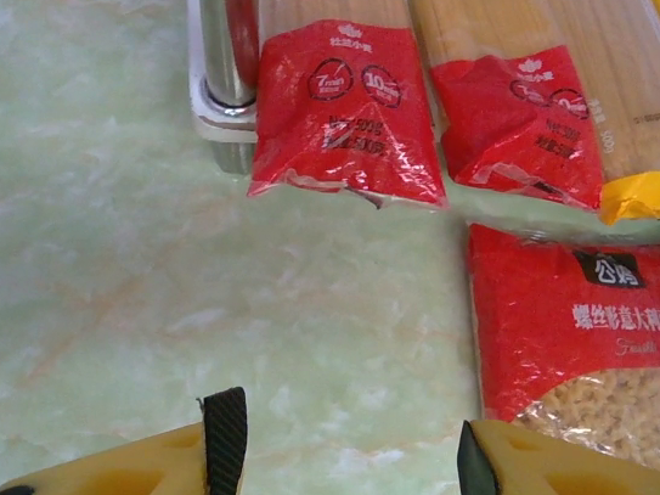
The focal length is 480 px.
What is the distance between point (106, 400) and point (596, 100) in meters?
0.295

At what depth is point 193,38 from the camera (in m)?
0.243

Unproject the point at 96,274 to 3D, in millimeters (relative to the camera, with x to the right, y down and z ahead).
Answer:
(-124, 14, 257)

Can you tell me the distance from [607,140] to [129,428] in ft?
0.923

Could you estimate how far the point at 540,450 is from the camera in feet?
0.240

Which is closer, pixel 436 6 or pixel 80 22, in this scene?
pixel 436 6

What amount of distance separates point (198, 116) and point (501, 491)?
206 mm

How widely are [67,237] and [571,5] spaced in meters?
0.309

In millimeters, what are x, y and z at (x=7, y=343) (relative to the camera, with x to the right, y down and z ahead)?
(-158, 47, 237)

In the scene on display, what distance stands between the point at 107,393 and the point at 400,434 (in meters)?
0.151

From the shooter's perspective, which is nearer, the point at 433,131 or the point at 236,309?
the point at 433,131

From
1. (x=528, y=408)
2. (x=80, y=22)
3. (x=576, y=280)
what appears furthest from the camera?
(x=80, y=22)

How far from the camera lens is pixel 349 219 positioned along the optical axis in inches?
11.58

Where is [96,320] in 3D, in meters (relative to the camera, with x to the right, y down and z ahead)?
(-0.120, 0.038, 0.248)

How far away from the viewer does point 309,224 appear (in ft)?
0.945

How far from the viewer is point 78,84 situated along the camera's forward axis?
0.295m

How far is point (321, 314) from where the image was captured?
0.269 meters

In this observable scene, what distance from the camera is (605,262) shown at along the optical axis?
0.893 ft

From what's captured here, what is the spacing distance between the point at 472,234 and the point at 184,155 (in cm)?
17.8

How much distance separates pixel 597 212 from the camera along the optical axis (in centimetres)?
23.8

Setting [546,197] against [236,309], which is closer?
[546,197]

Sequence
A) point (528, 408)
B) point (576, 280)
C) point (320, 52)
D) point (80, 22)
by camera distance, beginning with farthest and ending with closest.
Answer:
point (80, 22), point (576, 280), point (528, 408), point (320, 52)

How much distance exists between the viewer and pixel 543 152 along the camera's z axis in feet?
0.702
